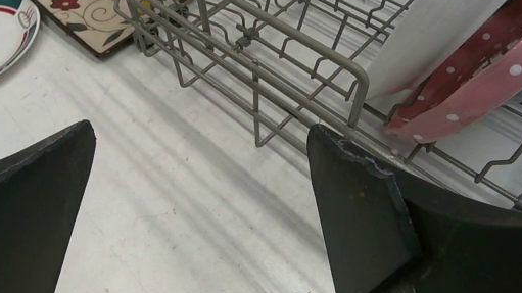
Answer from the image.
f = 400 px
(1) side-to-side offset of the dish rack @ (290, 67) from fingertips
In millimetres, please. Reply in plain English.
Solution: Measured left/right from the fingertips, the dish rack @ (290, 67) sits 91 millimetres to the right.
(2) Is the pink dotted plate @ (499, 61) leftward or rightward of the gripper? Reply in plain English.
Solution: The pink dotted plate @ (499, 61) is positioned to the gripper's right.
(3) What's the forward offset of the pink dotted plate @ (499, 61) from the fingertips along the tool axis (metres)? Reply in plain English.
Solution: Moving straight along its axis, the tool tip reaches the level of the pink dotted plate @ (499, 61) after 0.084 metres.
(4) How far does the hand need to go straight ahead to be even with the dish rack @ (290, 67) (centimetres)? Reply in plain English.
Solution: The dish rack @ (290, 67) lies ahead of the gripper tips, along the gripper axis, by 23.2 centimetres.
